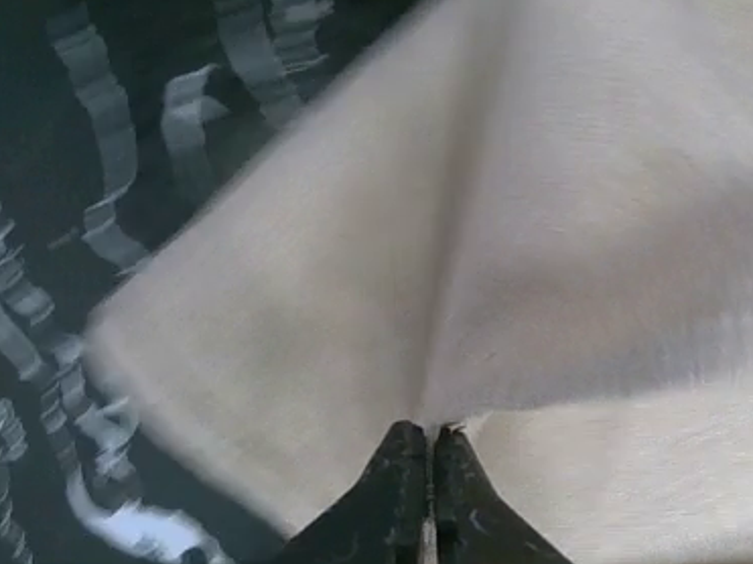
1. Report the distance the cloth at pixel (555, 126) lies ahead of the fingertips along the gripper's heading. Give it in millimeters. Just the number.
44
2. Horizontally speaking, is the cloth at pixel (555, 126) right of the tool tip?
Yep
